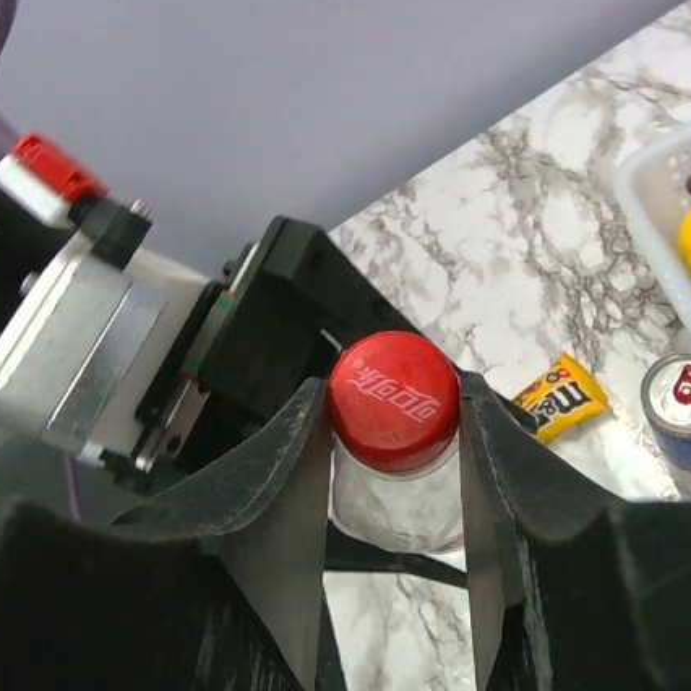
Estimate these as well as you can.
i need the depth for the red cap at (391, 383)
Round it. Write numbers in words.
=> thirteen centimetres
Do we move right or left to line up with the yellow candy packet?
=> right
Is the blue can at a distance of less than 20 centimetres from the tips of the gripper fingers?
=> nope
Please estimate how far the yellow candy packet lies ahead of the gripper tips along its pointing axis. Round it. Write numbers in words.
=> nineteen centimetres
